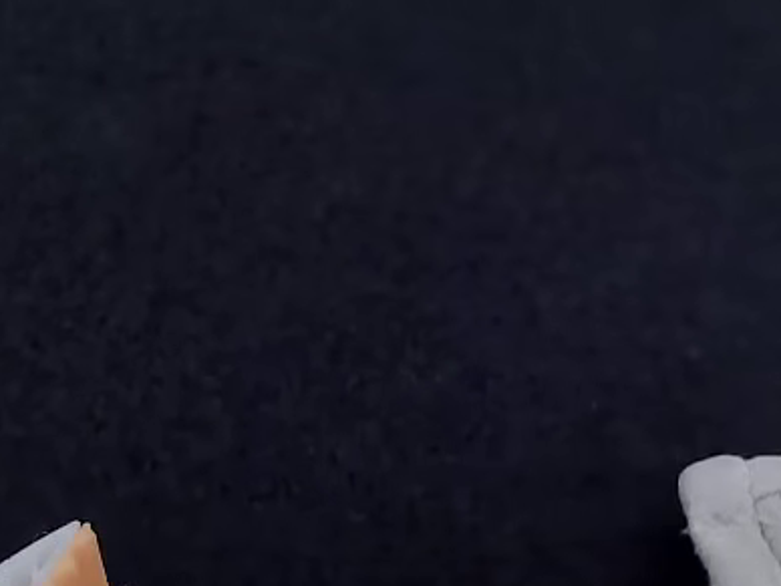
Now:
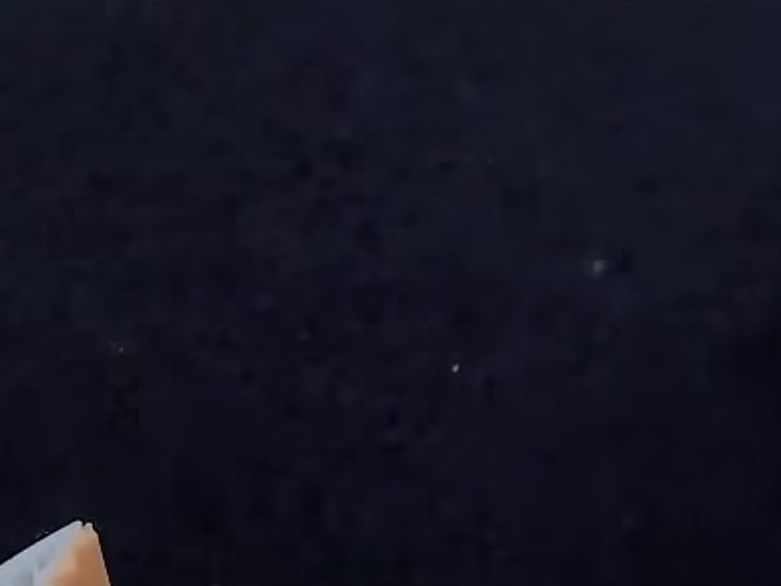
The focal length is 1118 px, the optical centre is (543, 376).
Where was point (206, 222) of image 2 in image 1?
[578, 429]
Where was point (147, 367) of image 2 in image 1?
[530, 566]
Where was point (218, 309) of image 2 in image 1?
[593, 515]
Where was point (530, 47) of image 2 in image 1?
out of view
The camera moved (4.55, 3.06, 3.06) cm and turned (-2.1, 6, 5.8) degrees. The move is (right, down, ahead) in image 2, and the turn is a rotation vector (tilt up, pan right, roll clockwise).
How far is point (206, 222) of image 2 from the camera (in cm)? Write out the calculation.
Match in image 1: (578, 429)
Lens distortion: too large to triangulate
Depth: about 19.2 cm
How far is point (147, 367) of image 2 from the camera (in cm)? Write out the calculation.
Match in image 1: (530, 566)
Lens distortion: too large to triangulate
Depth: about 17.7 cm
